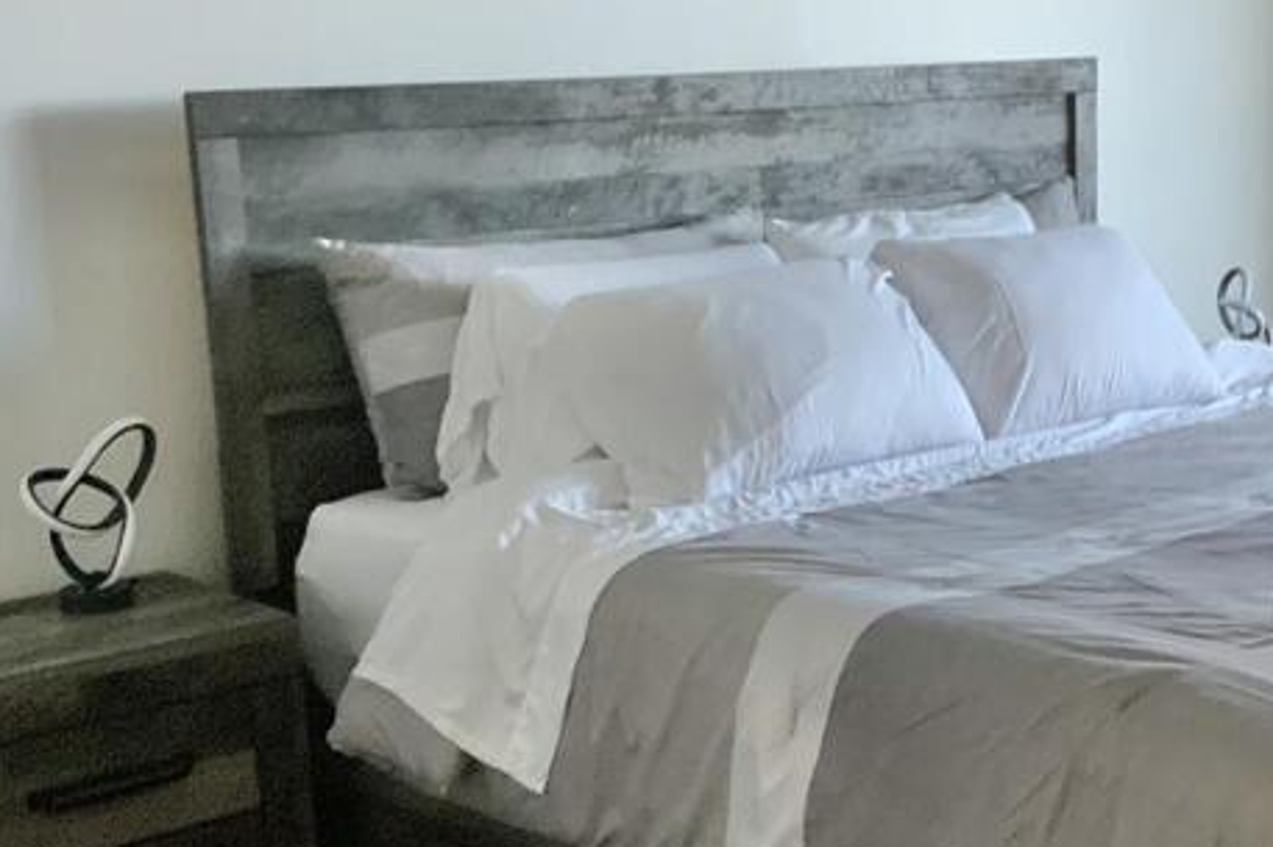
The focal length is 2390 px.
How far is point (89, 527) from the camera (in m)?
3.436
